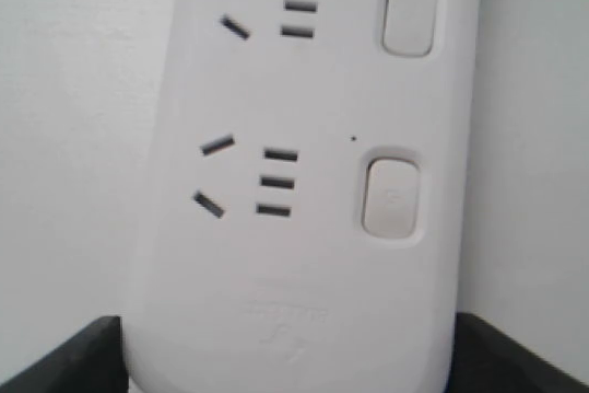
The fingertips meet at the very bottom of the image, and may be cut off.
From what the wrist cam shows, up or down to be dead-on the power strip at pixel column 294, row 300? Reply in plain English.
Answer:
To line up on the power strip, the camera view shows the gripper should go up.
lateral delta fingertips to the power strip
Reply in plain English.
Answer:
Measured sideways from the fingers, the position of the power strip is 0.1 cm right.
